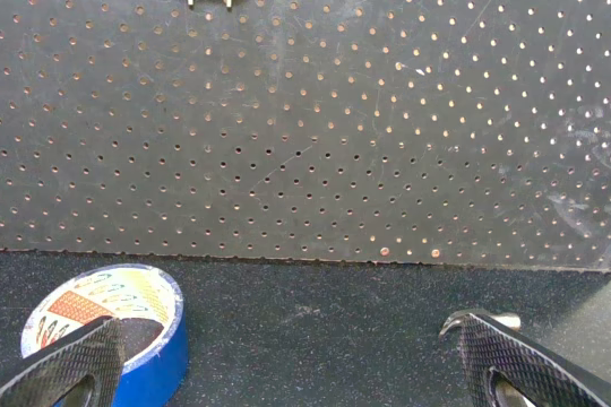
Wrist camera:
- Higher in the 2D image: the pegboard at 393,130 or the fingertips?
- The pegboard at 393,130
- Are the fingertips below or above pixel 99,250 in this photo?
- Below
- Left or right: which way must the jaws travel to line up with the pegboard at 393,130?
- Right
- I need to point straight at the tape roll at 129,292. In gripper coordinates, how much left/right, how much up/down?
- Left by 4.8 in, down by 4.3 in
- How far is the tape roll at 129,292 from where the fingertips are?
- 8.2 in
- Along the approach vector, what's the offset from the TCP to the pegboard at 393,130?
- 9.4 in
